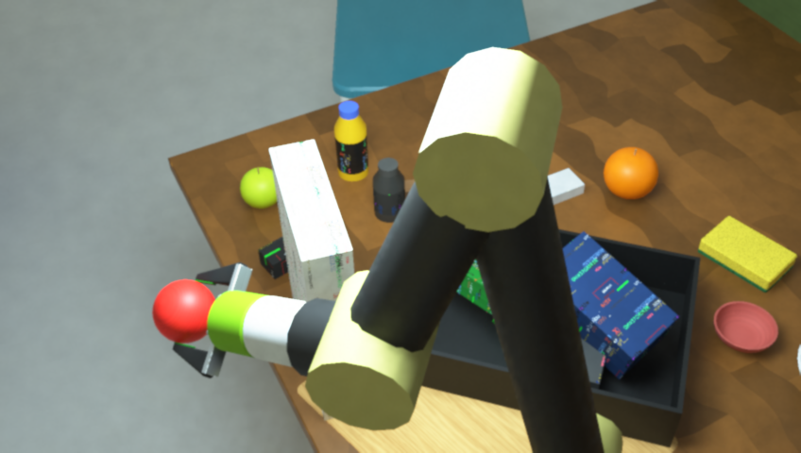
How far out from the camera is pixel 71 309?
213.7 centimetres

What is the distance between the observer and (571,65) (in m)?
1.70

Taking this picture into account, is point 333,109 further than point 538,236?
Yes

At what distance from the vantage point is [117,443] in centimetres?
188.2

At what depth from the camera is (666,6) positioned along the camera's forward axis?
1.83 m

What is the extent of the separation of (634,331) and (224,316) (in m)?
0.55

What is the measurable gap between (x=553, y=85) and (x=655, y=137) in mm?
933

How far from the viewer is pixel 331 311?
30.65 inches

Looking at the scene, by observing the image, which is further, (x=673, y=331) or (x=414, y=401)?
(x=673, y=331)

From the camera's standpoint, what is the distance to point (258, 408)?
1.93m

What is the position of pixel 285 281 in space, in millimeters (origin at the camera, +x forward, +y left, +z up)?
(1339, 166, -80)

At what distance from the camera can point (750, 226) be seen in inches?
55.11

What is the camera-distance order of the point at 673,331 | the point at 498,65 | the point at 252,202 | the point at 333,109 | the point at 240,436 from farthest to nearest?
the point at 240,436 → the point at 333,109 → the point at 252,202 → the point at 673,331 → the point at 498,65

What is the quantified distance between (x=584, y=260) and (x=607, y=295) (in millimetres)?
56

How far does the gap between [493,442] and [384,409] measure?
0.44 m

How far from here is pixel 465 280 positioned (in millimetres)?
1222

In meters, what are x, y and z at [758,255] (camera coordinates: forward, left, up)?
(1.321, -0.513, -0.041)
